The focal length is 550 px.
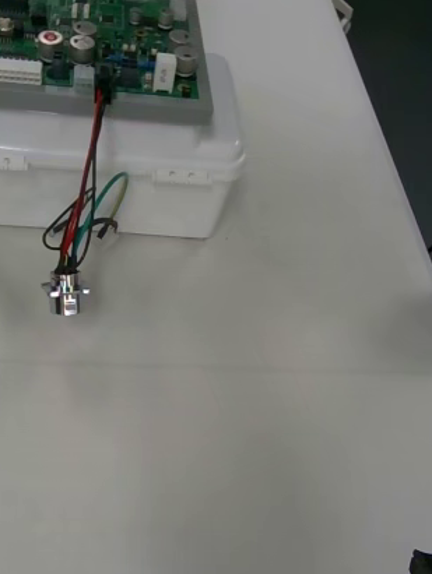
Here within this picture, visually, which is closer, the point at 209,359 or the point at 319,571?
the point at 319,571

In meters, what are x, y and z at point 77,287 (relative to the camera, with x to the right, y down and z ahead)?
(-0.101, 0.000, 0.394)

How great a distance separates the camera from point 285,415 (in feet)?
1.46

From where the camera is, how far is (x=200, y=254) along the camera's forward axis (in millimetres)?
530

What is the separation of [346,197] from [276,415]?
29.2 centimetres

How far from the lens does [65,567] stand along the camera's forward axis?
33.9cm

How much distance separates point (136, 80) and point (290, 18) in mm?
531

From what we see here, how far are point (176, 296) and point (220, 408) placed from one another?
0.368ft

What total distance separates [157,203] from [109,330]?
0.12 meters

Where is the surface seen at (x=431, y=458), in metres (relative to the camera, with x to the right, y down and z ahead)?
(0.176, 0.142, 0.453)

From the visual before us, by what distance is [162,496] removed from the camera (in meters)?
0.38

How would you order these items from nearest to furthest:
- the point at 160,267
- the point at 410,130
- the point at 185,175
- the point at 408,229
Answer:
the point at 185,175 < the point at 160,267 < the point at 408,229 < the point at 410,130

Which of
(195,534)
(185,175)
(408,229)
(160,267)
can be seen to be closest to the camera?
(195,534)

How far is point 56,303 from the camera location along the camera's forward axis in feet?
1.27

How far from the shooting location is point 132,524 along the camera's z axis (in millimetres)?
365

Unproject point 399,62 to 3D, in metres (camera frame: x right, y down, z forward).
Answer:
(0.715, -0.882, 2.264)

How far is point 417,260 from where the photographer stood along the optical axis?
594 millimetres

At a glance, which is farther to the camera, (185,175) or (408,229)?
(408,229)

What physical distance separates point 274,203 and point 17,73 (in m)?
0.30

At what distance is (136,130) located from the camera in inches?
16.61

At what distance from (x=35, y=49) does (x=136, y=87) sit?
8.2cm

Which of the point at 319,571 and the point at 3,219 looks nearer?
the point at 319,571

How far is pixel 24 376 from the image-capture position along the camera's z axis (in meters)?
0.41
